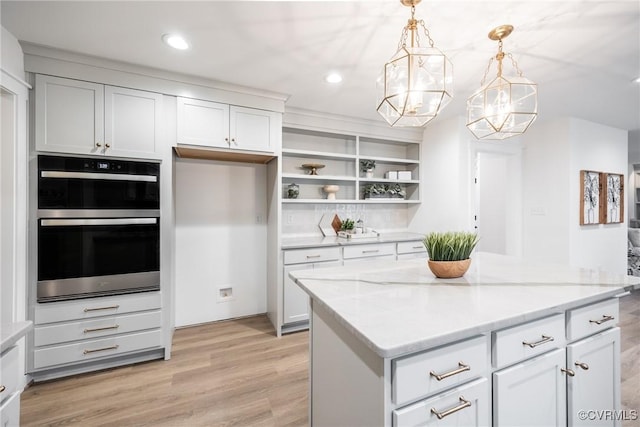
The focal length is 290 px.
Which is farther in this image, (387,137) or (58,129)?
(387,137)

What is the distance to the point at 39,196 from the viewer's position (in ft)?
6.72

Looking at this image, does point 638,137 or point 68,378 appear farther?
point 638,137

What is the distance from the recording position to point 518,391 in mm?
1122

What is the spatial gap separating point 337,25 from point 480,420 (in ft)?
6.98

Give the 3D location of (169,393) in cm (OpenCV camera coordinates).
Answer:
(-105, 126, 201)

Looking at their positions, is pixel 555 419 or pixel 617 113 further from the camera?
pixel 617 113

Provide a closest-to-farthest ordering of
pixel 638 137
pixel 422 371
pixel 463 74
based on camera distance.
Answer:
pixel 422 371 → pixel 463 74 → pixel 638 137

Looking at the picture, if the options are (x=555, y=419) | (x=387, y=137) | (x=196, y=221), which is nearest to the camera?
(x=555, y=419)

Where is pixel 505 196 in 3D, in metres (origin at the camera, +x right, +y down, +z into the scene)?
(2.76, -0.25, 4.28)

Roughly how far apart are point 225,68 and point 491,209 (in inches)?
169

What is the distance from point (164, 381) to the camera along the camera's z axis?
7.06 feet

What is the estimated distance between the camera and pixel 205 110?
2553 mm

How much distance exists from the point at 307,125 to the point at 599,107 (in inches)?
134

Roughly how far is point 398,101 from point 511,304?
1.00 meters

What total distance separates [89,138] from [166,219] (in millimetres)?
802

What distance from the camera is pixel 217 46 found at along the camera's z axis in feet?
6.68

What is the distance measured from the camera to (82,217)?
84.1 inches

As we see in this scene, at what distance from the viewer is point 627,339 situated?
2713 millimetres

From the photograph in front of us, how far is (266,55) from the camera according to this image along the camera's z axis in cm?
215

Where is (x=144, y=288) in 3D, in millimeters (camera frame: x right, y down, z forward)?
(-1438, 615, 2354)

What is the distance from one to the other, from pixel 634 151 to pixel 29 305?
362 inches

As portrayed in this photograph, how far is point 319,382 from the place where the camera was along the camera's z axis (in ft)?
4.53
